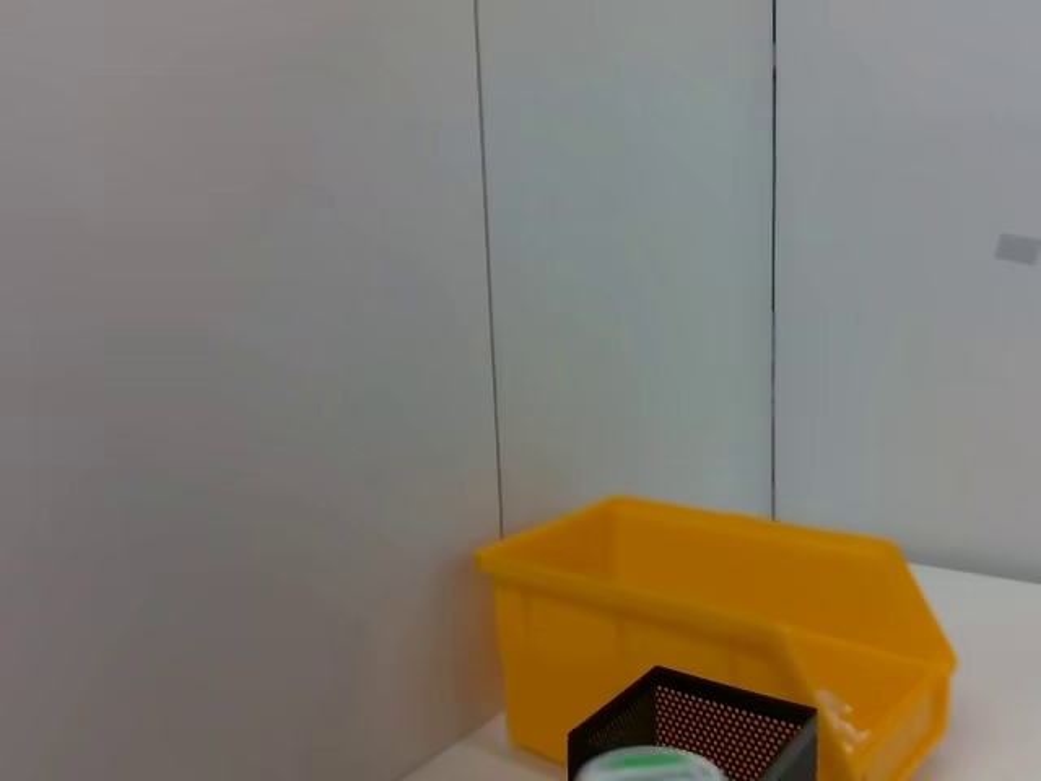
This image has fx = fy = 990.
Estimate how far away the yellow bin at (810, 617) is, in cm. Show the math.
True span ≈ 24.2 cm
Edges: (498, 622), (954, 656)
Span in pixels = √((954 − 498)² + (656 − 622)²) = 457 px
Depth = focal length × true span / span in pixels = 990 × 24.2 / 457 = 52.4 cm
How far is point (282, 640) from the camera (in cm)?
48.5
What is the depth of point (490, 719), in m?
0.618
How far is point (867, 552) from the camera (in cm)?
53.9
